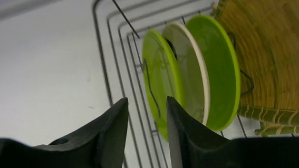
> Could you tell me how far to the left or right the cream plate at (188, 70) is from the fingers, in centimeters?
right by 4.4 centimeters
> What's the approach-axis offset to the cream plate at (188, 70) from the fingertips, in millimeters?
around 71 millimeters
